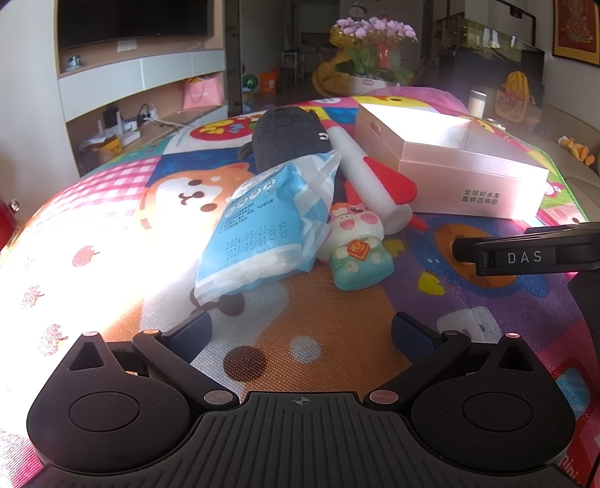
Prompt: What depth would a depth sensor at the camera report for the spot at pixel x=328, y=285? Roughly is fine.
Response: 181 mm.

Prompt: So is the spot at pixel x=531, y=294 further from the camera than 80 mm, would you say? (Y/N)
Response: Y.

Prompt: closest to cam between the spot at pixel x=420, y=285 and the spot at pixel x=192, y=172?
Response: The spot at pixel x=420, y=285.

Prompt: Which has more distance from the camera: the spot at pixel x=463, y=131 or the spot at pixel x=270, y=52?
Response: The spot at pixel x=270, y=52.

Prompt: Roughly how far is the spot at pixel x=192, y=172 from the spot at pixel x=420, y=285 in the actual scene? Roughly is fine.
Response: 285 mm.

